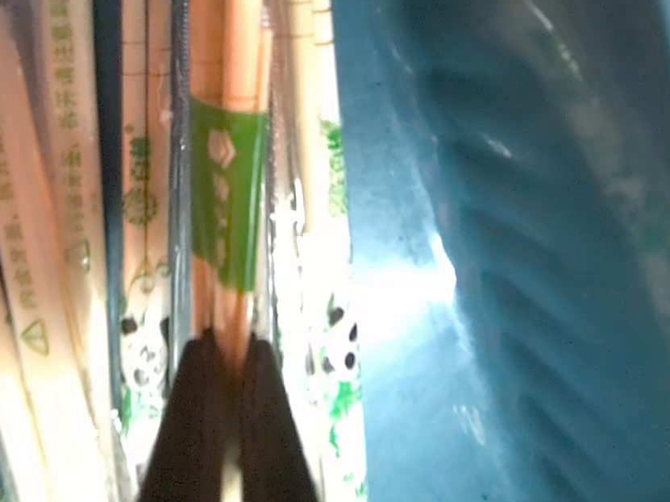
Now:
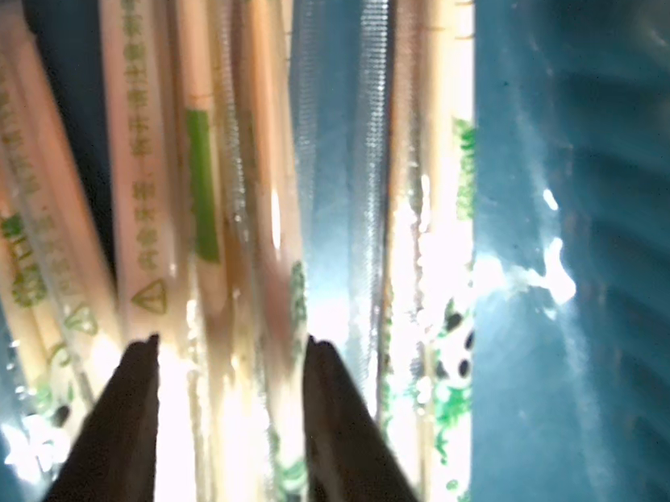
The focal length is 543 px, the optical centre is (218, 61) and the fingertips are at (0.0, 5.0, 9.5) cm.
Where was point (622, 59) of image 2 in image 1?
[470, 56]
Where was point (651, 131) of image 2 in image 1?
[501, 122]
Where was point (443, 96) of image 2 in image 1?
[308, 100]
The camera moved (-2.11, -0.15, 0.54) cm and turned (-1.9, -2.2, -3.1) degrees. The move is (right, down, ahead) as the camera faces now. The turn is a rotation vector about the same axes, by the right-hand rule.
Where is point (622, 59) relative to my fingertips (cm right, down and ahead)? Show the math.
Same point in image 1: (470, 56)
Lens distortion: small
With the camera's turn undone = (470, 56) rotated by (1.9, 2.2, 3.1) degrees = (496, 52)
Shift in x = 496 - 622 = -126 px
Pixels from centre = 496 - 218 = 278 px
Depth = (focal length * move right - pixels from centre * move ahead) / shift = (543 * (-2.11) - 278 * 0.54) / (-126) = (-1145.73 - 150.12) / (-126) = -1295.85 / (-126) = 10.3 cm
Right of the camera = (x - centre x) * depth / focal length = (622 - 218) * 10.3 / 543 = 7.7 cm
Down from the camera = (y - centre y) * depth / focal length = (59 - 61) * 10.3 / 543 = 0.0 cm
From the fingertips = (right, down, depth) - fingertips = (7.7, 0.0, 10.3) - (0.0, 5.0, 9.5) = (7.7, -5.0, 0.8) cm
If I closed now, would that point be between the fingertips? no
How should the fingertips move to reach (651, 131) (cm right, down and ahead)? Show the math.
Same point in image 1: (501, 122)
Lens distortion: small
With the camera's turn undone = (501, 122) rotated by (1.9, 2.2, 3.1) degrees = (524, 121)
Shift in x = 524 - 651 = -127 px
Pixels from centre = 524 - 218 = 306 px
Depth = (focal length * move right - pixels from centre * move ahead) / shift = (543 * (-2.11) - 306 * 0.54) / (-127) = (-1145.73 - 165.24) / (-127) = -1310.97 / (-127) = 10.3 cm
Right of the camera = (x - centre x) * depth / focal length = (651 - 218) * 10.3 / 543 = 8.2 cm
Down from the camera = (y - centre y) * depth / focal length = (131 - 61) * 10.3 / 543 = 1.3 cm
From the fingertips = (right, down, depth) - fingertips = (8.2, 1.3, 10.3) - (0.0, 5.0, 9.5) = (8.2, -3.7, 0.8) cm
If I closed now, would that point be between the fingertips? no
